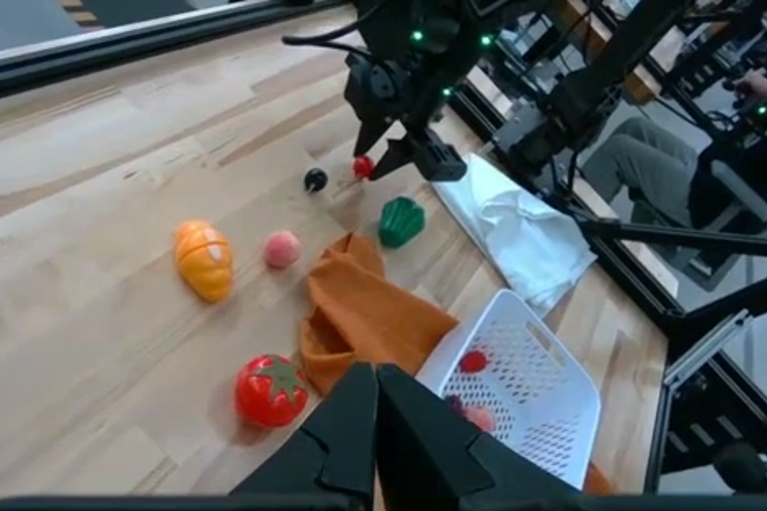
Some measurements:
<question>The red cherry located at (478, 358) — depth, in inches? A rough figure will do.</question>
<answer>21</answer>
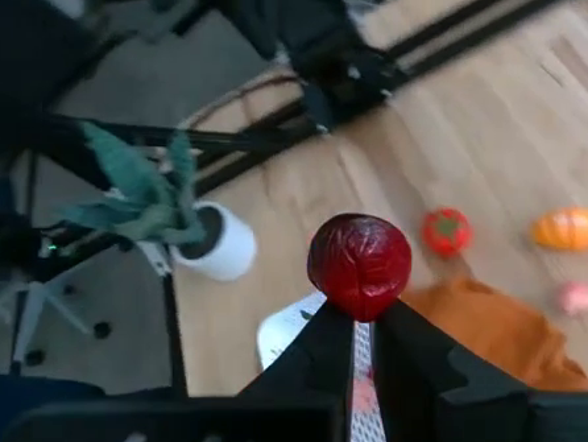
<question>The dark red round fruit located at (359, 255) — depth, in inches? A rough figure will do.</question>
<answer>4</answer>
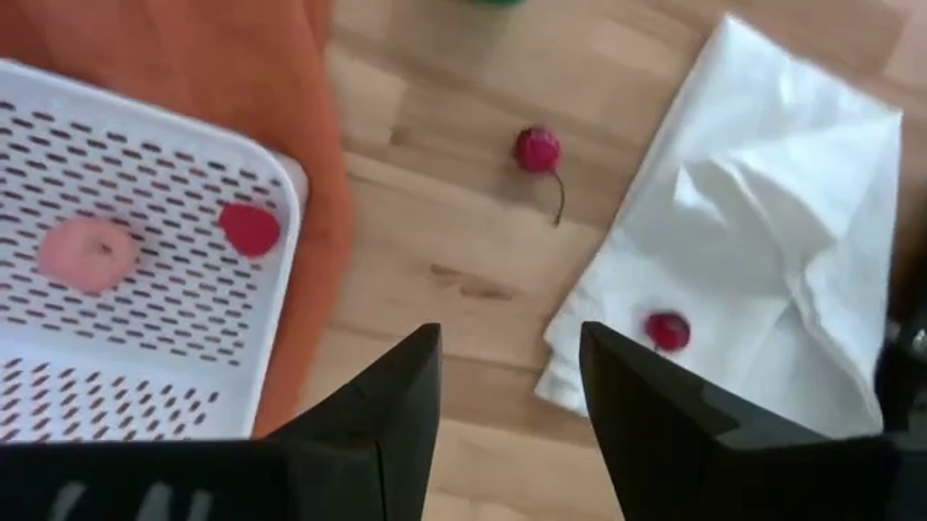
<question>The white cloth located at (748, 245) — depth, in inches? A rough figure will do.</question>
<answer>10</answer>
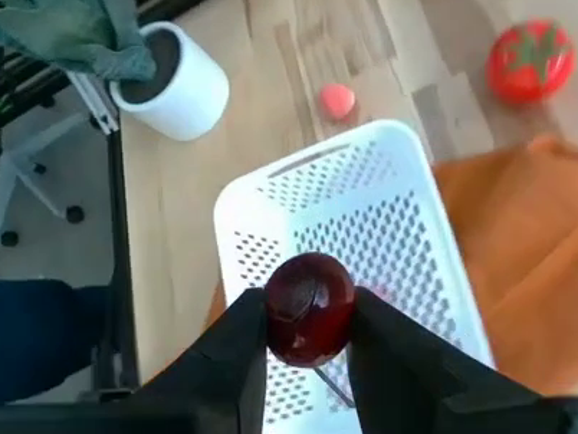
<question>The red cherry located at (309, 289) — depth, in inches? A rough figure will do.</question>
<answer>4</answer>
